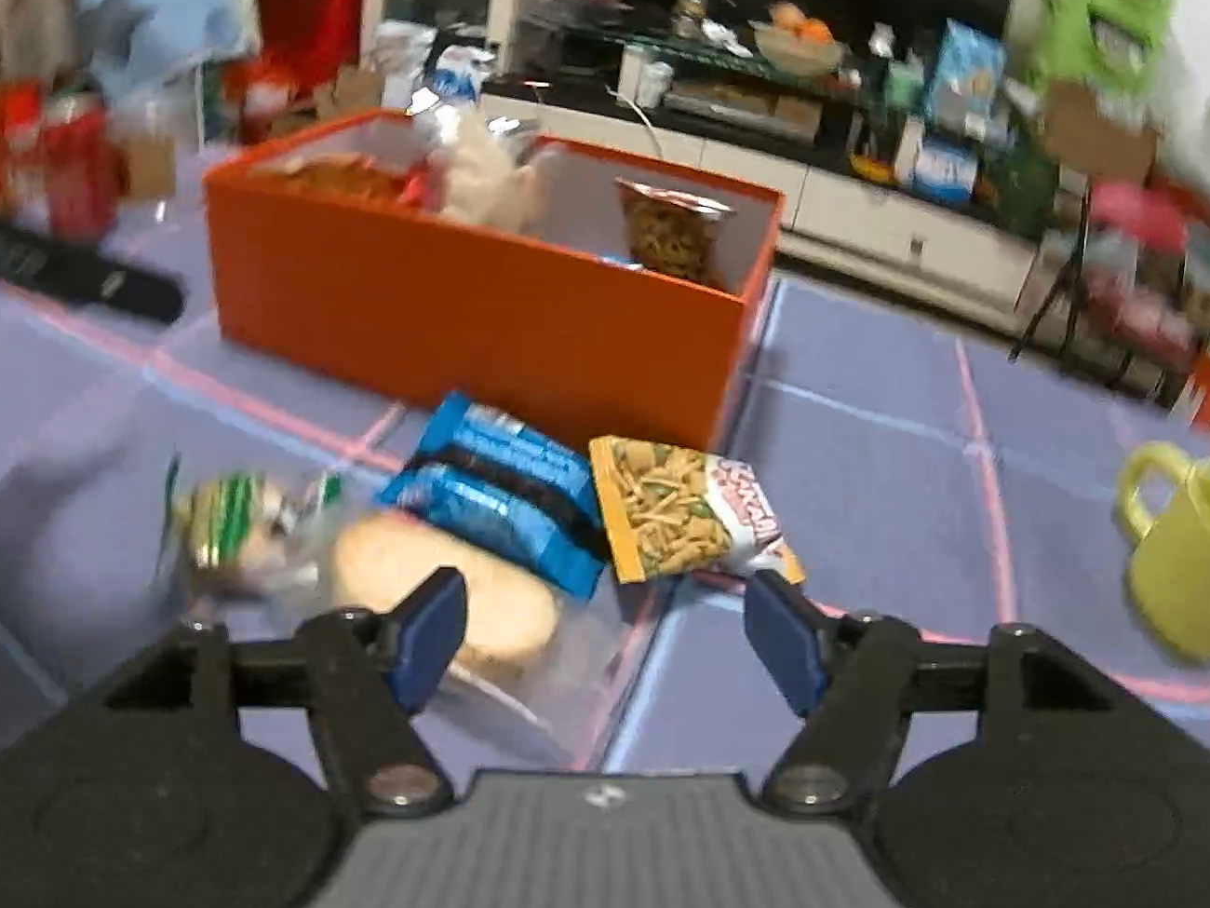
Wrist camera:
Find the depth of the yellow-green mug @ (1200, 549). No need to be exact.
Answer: roughly 25 centimeters
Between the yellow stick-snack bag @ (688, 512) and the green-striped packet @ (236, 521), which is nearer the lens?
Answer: the green-striped packet
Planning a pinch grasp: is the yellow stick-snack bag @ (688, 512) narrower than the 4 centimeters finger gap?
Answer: no
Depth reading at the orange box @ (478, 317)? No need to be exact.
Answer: roughly 30 centimeters
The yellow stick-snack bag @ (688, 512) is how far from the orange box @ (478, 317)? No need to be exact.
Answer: roughly 12 centimeters
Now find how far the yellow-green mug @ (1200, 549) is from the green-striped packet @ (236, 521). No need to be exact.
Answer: roughly 44 centimeters
